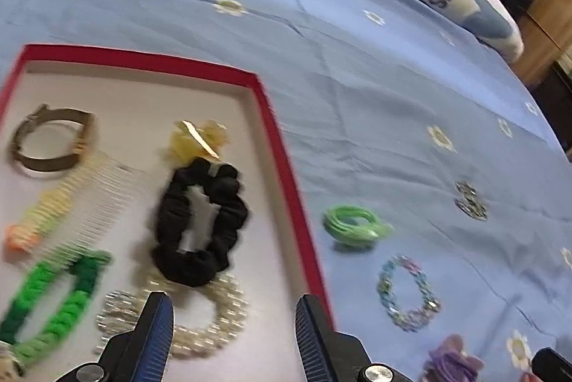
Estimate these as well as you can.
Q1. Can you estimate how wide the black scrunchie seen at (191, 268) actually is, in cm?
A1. Approx. 5.0 centimetres

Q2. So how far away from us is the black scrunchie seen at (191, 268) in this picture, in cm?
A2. Approx. 19.5 centimetres

